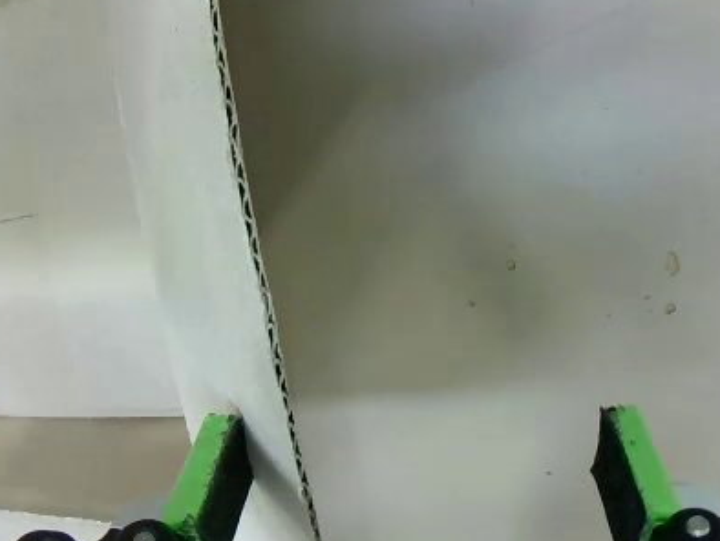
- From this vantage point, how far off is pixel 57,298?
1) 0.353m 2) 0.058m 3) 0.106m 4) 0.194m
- 1)
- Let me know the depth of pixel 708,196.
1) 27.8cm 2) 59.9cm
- 1)
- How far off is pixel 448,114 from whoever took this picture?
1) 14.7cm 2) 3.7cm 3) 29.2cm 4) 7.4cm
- 3)
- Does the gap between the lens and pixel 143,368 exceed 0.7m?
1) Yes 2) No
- 2)
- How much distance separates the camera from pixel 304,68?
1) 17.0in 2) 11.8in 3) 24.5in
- 2)
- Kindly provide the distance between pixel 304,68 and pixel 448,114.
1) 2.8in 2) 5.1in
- 1)
